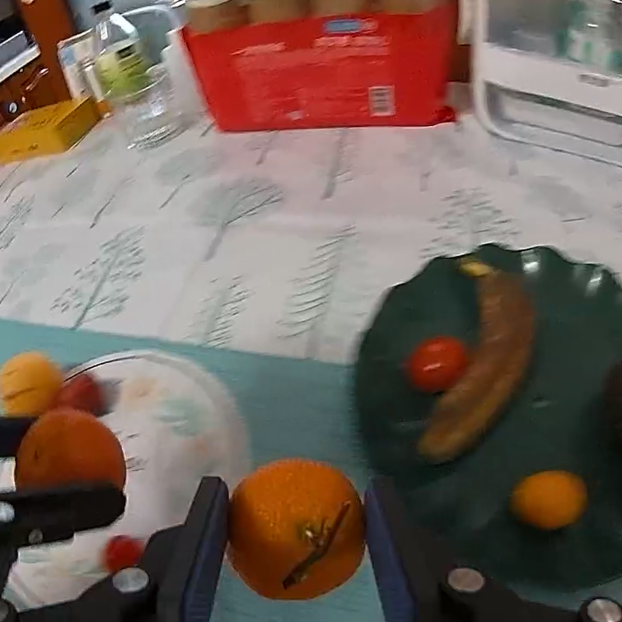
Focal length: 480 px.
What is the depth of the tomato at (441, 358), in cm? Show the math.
Real size ~ 3.9 cm
Edge pixels: (414, 386), (460, 340)
Apparent size = sqrt((460 - 414)**2 + (386 - 340)**2) = 65 px
Distance from the camera = focal length * real size / apparent size = 480 * 3.9 / 65 = 28.8 cm
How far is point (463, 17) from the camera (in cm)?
42.7
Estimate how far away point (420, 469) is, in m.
0.247
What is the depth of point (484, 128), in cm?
47.0
